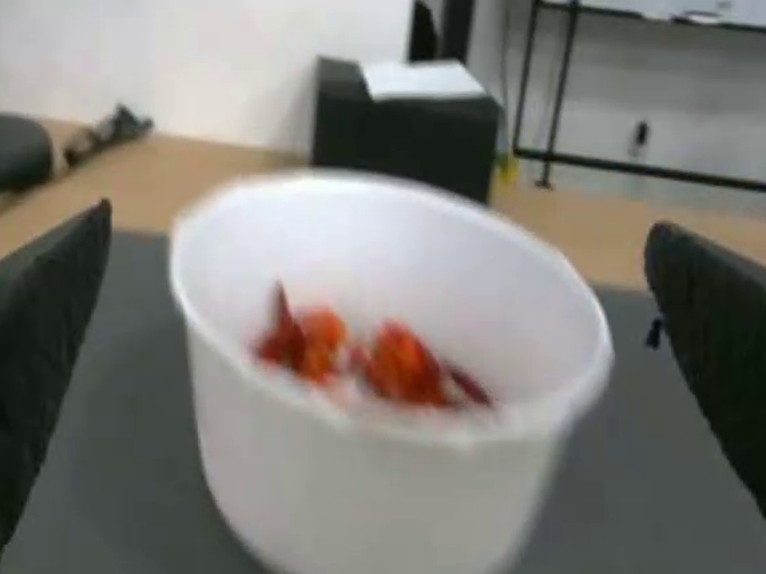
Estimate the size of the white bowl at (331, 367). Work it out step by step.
Actual span ~ 19.7 cm
Opposite edges: (171, 286), (549, 478)
Span in the image = sqrt((549 - 171)**2 + (478 - 286)**2) = 424 px
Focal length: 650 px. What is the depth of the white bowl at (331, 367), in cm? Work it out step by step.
Distance from the camera = focal length * actual span / span in the image = 650 * 19.7 / 424 = 30.2 cm
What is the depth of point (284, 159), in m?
0.807
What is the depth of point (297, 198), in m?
0.446
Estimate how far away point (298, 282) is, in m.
0.446
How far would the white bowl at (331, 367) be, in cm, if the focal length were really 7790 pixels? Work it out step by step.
Distance from the camera = focal length * actual span / span in the image = 7790 * 19.7 / 424 = 361.9 cm
